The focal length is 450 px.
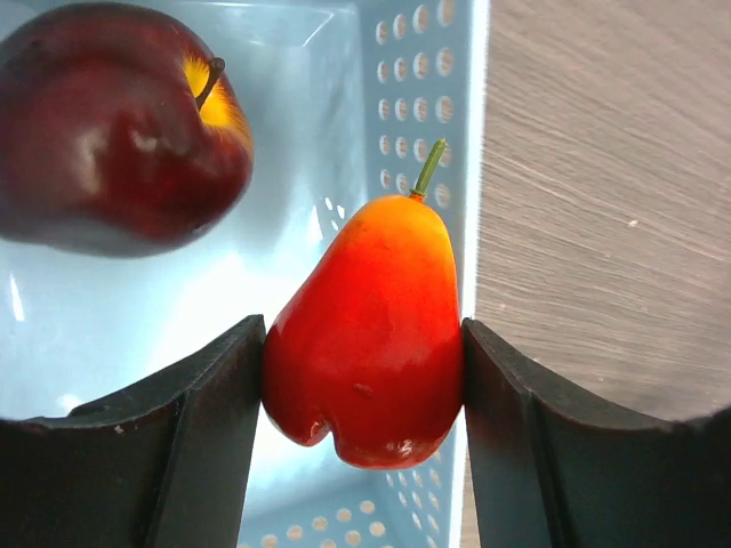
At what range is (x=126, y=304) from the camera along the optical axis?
200mm

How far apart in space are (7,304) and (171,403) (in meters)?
0.157

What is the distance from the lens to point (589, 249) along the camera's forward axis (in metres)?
0.296

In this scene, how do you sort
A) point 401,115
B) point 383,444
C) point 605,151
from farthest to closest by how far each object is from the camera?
point 605,151 > point 401,115 > point 383,444

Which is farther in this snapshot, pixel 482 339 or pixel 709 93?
pixel 709 93

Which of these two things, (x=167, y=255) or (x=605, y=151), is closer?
(x=167, y=255)

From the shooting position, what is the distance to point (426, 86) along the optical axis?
0.506ft

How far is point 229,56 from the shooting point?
18.4 centimetres

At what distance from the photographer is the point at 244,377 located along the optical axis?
11.9cm

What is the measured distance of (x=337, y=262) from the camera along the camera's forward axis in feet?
0.410

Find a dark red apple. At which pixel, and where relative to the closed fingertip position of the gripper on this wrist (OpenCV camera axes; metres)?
[113, 126], offset (-0.065, -0.057, -0.031)

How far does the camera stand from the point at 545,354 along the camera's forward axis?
314mm

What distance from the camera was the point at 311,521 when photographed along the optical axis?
0.260 meters

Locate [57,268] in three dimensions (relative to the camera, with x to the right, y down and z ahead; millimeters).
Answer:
(-129, -3, 186)

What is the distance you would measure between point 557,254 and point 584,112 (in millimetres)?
86

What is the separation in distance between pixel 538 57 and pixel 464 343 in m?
0.184

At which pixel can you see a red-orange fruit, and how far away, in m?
[369,331], 0.116 m

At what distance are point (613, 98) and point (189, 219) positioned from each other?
0.253 meters

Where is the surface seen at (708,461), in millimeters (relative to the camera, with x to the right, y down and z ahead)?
(34, 18, 43)
